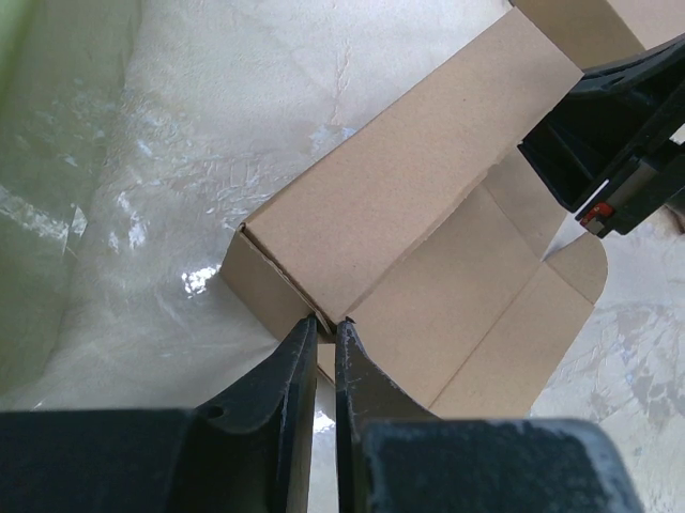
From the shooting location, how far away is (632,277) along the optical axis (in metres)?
0.339

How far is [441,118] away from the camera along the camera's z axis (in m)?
0.166

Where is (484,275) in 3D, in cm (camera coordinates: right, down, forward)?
(9.0, 1.0, 27.8)

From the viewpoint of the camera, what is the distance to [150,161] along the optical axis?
21.3cm

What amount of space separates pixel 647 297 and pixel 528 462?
389 millimetres

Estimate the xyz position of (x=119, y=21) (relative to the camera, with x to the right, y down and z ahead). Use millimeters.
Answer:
(-121, -126, 217)

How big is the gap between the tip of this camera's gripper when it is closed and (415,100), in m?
0.096

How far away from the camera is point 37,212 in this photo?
19.0cm

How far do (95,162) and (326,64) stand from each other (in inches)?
5.75

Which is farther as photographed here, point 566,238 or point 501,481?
point 566,238

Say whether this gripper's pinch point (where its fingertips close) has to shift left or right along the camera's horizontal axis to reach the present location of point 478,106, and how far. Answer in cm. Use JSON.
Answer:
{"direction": "right", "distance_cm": 6.2}

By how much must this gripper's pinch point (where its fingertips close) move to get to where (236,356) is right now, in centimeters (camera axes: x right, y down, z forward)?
(-5.0, 2.5, 6.6)

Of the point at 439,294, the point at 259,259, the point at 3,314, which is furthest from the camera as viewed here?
the point at 439,294

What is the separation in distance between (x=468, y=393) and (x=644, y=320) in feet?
0.621

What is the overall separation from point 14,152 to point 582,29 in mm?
382

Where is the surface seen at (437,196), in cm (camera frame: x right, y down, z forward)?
(3.3, -2.4, 15.5)

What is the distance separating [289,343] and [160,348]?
0.380ft

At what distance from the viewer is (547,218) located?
12.19 inches

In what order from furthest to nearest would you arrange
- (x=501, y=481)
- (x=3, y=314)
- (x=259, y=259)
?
(x=3, y=314)
(x=259, y=259)
(x=501, y=481)

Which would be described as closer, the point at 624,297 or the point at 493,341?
the point at 493,341

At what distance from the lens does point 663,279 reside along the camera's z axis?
1.160 ft

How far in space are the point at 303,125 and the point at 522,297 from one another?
185 mm

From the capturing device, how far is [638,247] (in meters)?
0.348

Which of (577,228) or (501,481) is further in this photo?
(577,228)

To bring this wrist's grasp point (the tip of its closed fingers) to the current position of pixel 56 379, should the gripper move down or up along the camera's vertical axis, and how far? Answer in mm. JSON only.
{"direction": "down", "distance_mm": 29}

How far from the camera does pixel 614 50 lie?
12.59 inches

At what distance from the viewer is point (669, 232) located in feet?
1.204
